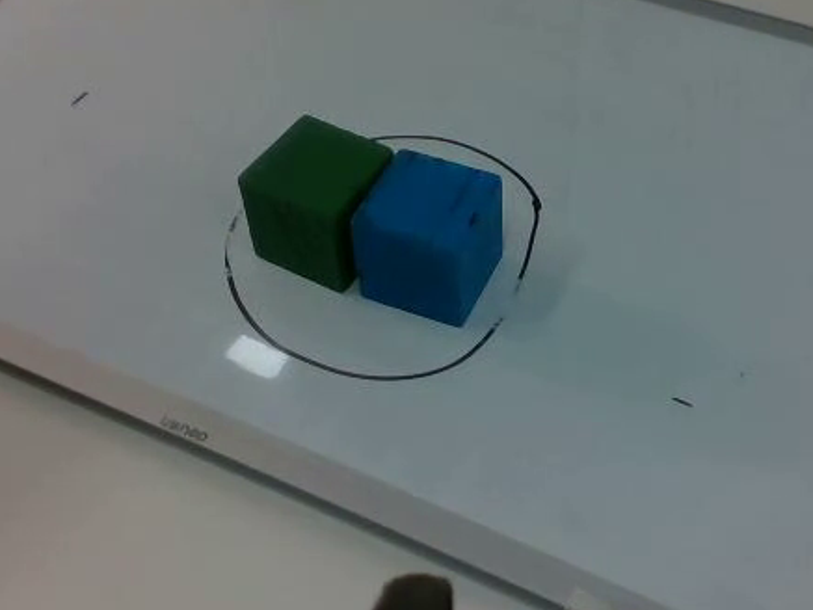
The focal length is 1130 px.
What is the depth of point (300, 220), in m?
0.48
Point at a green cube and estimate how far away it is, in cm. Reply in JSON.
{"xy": [313, 198], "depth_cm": 47.7}
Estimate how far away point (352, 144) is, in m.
0.50
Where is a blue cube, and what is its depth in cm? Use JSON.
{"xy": [430, 237], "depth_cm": 46.1}
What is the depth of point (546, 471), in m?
0.45
